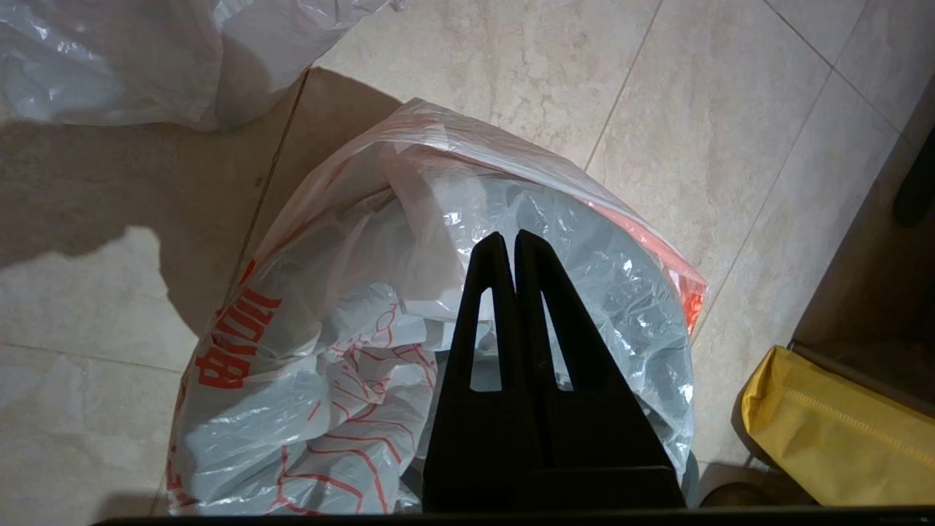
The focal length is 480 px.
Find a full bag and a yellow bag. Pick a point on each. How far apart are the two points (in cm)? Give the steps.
Full bag: pixel (110, 58), depth ≈ 30.1 cm
Yellow bag: pixel (833, 431), depth ≈ 66.0 cm
Offset across the image ≈ 82.5 cm
Depth offset = 66.0 - 30.1 = 35.9 cm
Total distance = √(offset across the image² + depth offset²) = √(82.5² + 35.9²) = 90.0 cm
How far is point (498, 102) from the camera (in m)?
0.474
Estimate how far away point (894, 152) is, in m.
0.726
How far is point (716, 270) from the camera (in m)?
0.655
